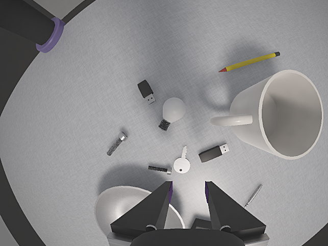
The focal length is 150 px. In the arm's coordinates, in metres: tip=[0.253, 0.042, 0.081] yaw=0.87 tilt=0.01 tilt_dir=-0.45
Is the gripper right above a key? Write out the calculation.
Key: at (182, 163)
Going straight down, the gripper lands at: (189, 166)
Error right in the image ≈ -0.010 m
Error up in the image ≈ 0.005 m
Image right, in the arm's axes = (cos(yaw), sin(yaw)) = (cos(0.87), sin(0.87)) = (0.645, 0.764)
Image up, in the arm's axes = (-sin(yaw), cos(yaw)) = (-0.764, 0.645)
Move = error right * image right + error up * image up = -0.010 * (0.645, 0.764) + 0.005 * (-0.764, 0.645) = (-0.010, -0.004) m
New position = tip + move = (0.253, 0.042) + (-0.010, -0.004) = (0.243, 0.038) m
Distance to move = sqrt((-0.010)^2 + (-0.004)^2) = 0.011 m
Lined up (within 0.02 m)? 0.011 < 0.02, so yes
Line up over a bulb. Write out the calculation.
Bulb: at (172, 112)
Going straight down, the gripper lands at: (189, 166)
Error right in the image ≈ -0.021 m
Error up in the image ≈ 0.078 m
Image right, in the arm's axes = (cos(yaw), sin(yaw)) = (cos(0.87), sin(0.87)) = (0.645, 0.764)
Image up, in the arm's axes = (-sin(yaw), cos(yaw)) = (-0.764, 0.645)
Move = error right * image right + error up * image up = -0.021 * (0.645, 0.764) + 0.078 * (-0.764, 0.645) = (-0.073, 0.034) m
New position = tip + move = (0.253, 0.042) + (-0.073, 0.034) = (0.180, 0.076) m
Distance to move = sqrt((-0.073)^2 + 0.034^2) = 0.081 m
Lined up to begin with (within 0.02 m)? 0.081 >= 0.02, so no
